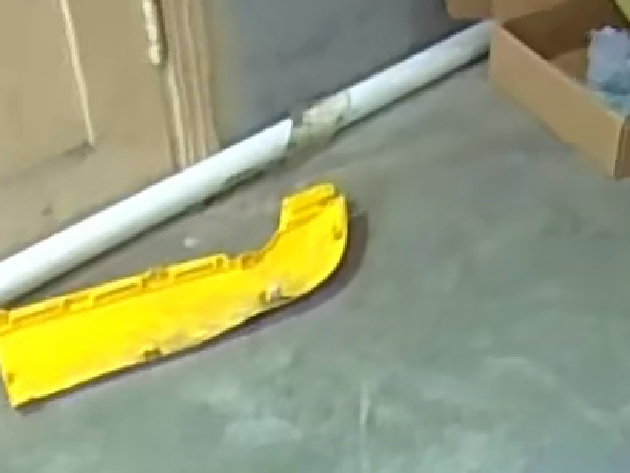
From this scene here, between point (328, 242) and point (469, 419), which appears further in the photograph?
point (328, 242)

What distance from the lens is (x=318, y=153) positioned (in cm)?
136.8

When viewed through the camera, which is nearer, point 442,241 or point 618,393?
point 618,393

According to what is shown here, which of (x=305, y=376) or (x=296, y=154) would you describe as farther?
(x=296, y=154)

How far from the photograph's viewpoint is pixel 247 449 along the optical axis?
3.479 feet

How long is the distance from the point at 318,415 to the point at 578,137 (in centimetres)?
49.4

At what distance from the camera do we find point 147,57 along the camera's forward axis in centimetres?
124.1

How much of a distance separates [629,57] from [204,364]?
641 mm

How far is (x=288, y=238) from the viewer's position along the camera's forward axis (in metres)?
1.236

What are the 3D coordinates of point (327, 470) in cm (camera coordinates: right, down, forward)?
(1.1, 20.3, 103.7)

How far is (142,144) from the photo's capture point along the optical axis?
1279mm

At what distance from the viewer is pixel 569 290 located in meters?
1.189

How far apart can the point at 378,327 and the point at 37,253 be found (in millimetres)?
347

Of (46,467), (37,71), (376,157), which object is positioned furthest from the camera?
(376,157)

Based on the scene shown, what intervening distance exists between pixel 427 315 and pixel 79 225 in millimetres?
367

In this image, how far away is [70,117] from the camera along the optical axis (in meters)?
1.211

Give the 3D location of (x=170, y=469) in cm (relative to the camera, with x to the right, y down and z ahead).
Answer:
(-12.6, 20.3, 105.5)

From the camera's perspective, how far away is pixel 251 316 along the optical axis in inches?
46.45

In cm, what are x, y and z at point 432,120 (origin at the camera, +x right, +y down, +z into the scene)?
(13.7, -13.5, 139.7)

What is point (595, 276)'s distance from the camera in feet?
3.939

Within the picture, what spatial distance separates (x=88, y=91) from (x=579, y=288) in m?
0.527

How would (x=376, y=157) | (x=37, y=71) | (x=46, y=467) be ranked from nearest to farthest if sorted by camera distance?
(x=46, y=467) < (x=37, y=71) < (x=376, y=157)

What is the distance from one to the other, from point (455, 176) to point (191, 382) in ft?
1.302
